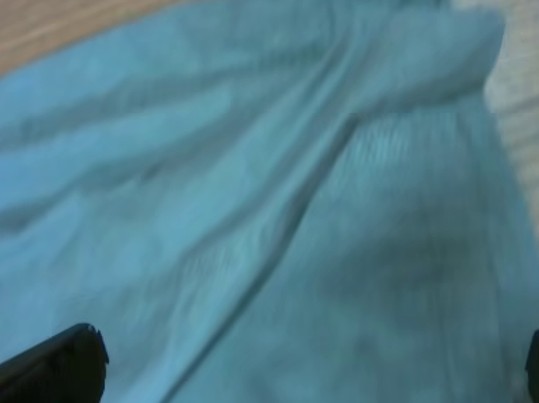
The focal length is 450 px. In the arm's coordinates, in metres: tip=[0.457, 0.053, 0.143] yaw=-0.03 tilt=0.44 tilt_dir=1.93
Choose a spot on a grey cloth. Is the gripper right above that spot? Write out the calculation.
Grey cloth: at (222, 187)
Spot straight below the gripper: (366, 243)
Error right in the picture ≈ -0.083 m
Error up in the picture ≈ 0.029 m
Picture right, in the arm's axes = (cos(yaw), sin(yaw)) = (cos(-0.03), sin(-0.03)) = (1.000, -0.030)
Picture up, in the arm's axes = (-sin(yaw), cos(yaw)) = (0.030, 1.000)
Move = error right · picture right + error up · picture up = -0.083 · (1.000, -0.030) + 0.029 · (0.030, 1.000) = (-0.082, 0.031) m
Target = tip + move = (0.457, 0.053) + (-0.082, 0.031) = (0.375, 0.084) m
Length of the move = √((-0.082)² + 0.031²) = 0.088 m
Lined up (within 0.02 m)? 0.088 ≥ 0.02, so no
